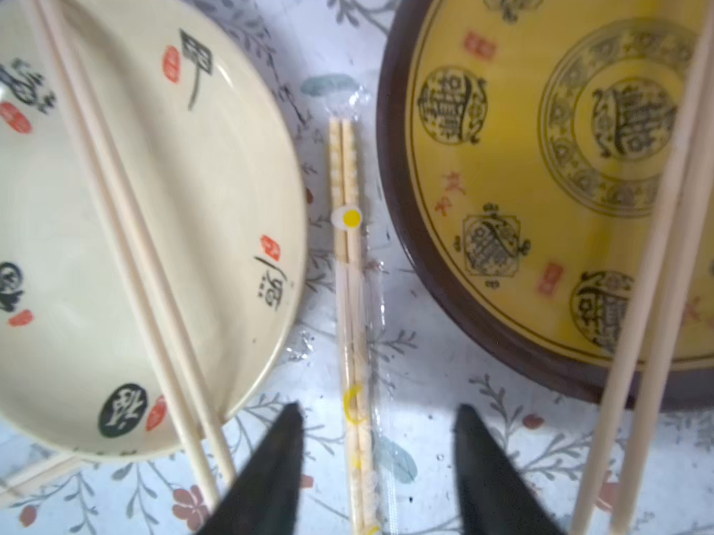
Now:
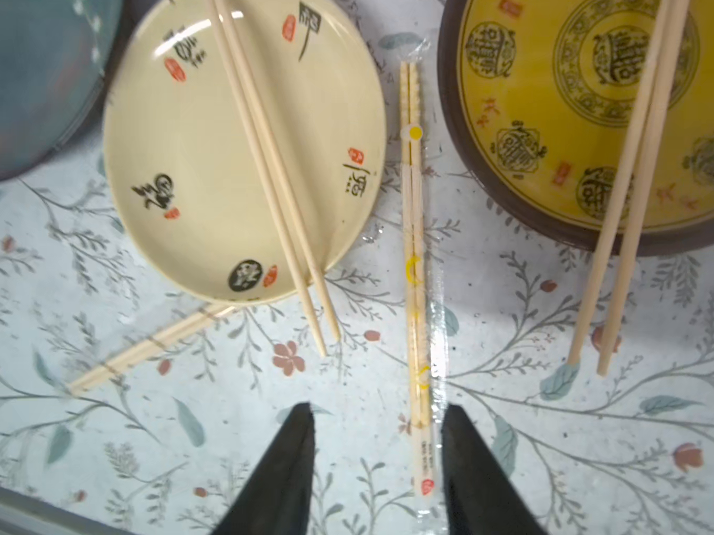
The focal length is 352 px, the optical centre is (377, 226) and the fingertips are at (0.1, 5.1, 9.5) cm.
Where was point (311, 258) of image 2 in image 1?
[202, 403]
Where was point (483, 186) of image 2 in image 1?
[445, 298]
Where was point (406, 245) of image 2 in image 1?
[343, 368]
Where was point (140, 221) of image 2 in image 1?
out of view
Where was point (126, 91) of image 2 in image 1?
out of view
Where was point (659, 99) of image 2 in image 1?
[697, 185]
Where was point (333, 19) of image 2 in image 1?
[225, 54]
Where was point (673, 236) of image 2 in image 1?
[704, 376]
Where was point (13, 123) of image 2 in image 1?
out of view
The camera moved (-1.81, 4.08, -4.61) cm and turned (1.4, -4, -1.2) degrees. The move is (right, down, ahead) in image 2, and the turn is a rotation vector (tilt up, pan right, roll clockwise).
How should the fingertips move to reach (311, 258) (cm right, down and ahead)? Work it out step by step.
In image 1: (202, 403)
Lens distortion: small
With the camera's turn undone = (202, 403) rotated by (-1.4, 4, 1.2) degrees = (226, 405)
Shift in y = 405 − 258 = 147 px
Pixels from centre = 405 − 226 = 179 px
Depth = (focal length × move down − pixels from centre × move ahead) ÷ shift = (352 × 4.08 − 179 × (-4.61)) ÷ 147 = (1436.16 − (-825.19)) ÷ 147 = 2261.35 ÷ 147 = 15.4 cm
Right of the camera = (x − centre x) × depth ÷ focal length = (311 − 377) × 15.4 ÷ 352 = -2.9 cm
Down from the camera = (y − centre y) × depth ÷ focal length = (258 − 226) × 15.4 ÷ 352 = 1.4 cm
Offset = (right, down, depth) − fingertips = (-2.9, 1.4, 15.4) − (0.1, 5.1, 9.5) = (-3.0, -3.7, 5.9) cm
Between the fingers? no
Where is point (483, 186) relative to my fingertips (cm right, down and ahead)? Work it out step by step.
In image 1: (445, 298)
Lens distortion: small
With the camera's turn undone = (445, 298) rotated by (-1.4, 4, 1.2) degrees = (470, 310)
Shift in y = 310 − 186 = 124 px
Pixels from centre = 310 − 226 = 84 px
Depth = (focal length × move down − pixels from centre × move ahead) ÷ shift = (352 × 4.08 − 84 × (-4.61)) ÷ 124 = (1436.16 − (-387.24)) ÷ 124 = 1823.4 ÷ 124 = 14.7 cm
Right of the camera = (x − centre x) × depth ÷ focal length = (483 − 377) × 14.7 ÷ 352 = 4.4 cm
Down from the camera = (y − centre y) × depth ÷ focal length = (186 − 226) × 14.7 ÷ 352 = -1.7 cm
Offset = (right, down, depth) − fingertips = (4.4, -1.7, 14.7) − (0.1, 5.1, 9.5) = (4.3, -6.8, 5.2) cm
Between the fingers? no
